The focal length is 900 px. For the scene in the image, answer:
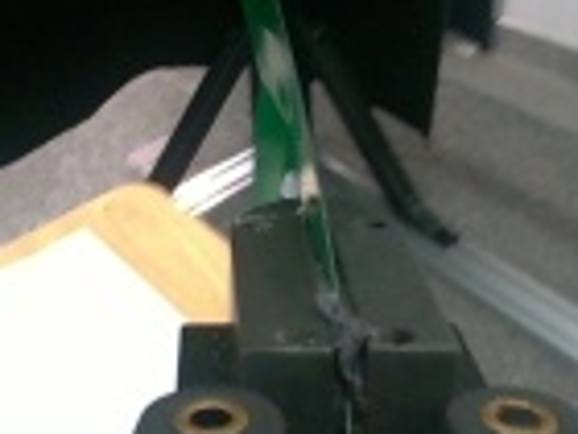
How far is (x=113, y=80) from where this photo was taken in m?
1.619

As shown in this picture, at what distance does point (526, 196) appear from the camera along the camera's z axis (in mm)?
1555

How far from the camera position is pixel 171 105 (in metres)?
1.802

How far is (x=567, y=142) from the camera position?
1663 millimetres

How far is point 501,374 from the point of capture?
1.268 meters

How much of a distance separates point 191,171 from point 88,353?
49.28 inches

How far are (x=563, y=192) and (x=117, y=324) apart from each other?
4.028 feet

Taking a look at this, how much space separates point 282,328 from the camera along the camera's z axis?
0.086 m

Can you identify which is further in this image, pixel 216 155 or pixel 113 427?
pixel 216 155

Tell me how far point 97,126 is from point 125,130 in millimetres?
61

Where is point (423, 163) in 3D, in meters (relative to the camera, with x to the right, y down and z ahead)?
(0.238, -0.096, 1.636)

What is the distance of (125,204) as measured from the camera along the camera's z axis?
0.552 metres

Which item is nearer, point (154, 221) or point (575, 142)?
point (154, 221)

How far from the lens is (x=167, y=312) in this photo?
1.541ft

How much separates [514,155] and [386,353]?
1.615 metres

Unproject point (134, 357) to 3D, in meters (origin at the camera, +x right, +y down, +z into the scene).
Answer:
(-0.078, 0.071, 0.447)

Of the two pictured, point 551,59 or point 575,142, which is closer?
point 575,142

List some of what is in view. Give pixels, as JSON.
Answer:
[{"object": "packet", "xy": [270, 72]}]
